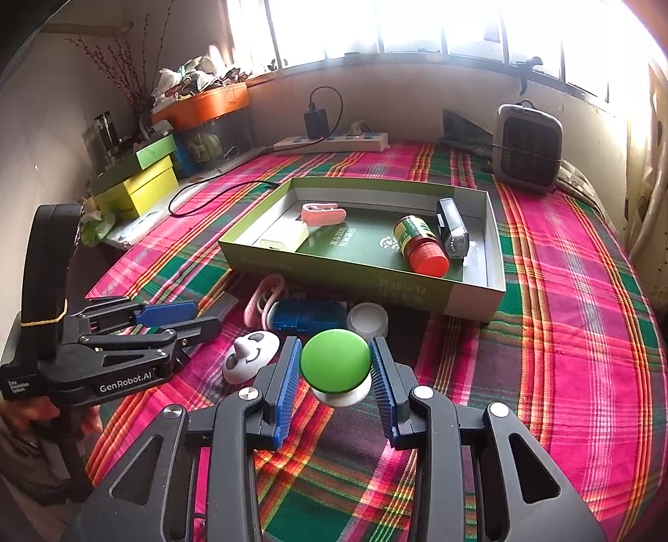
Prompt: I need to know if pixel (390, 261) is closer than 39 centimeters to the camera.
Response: Yes

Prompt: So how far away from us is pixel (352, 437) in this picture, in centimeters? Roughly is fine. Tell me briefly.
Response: Pixel (352, 437) appears at a camera distance of 13 centimeters.

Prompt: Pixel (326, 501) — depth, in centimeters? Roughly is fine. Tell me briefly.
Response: The camera is separated from pixel (326, 501) by 10 centimeters.

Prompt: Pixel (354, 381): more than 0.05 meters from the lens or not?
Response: Yes

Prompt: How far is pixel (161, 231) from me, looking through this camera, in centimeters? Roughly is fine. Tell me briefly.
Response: Along the camera's viewing axis, pixel (161, 231) is 36 centimeters out.

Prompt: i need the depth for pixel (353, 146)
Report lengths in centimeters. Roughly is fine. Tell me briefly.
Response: In camera coordinates, pixel (353, 146) has a depth of 47 centimeters.

